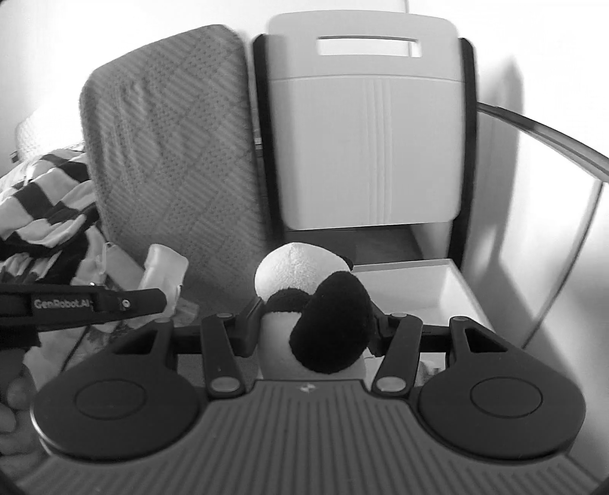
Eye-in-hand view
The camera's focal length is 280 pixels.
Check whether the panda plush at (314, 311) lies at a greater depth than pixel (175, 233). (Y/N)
N
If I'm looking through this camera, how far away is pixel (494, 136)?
approx. 49.2 centimeters
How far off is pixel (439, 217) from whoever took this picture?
approx. 43.8 centimeters
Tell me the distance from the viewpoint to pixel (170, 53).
approx. 33.3 centimeters
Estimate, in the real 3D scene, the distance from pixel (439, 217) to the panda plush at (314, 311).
approx. 41.1 centimeters
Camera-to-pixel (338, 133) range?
approx. 38.6 centimeters
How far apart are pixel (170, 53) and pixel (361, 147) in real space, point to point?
approx. 33.6 centimeters
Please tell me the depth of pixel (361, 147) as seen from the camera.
approx. 39.4 centimeters
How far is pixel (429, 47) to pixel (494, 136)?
approx. 28.8 centimeters
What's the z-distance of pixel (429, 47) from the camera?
approx. 32.3 centimeters
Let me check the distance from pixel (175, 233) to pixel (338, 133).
approx. 32.8 centimeters
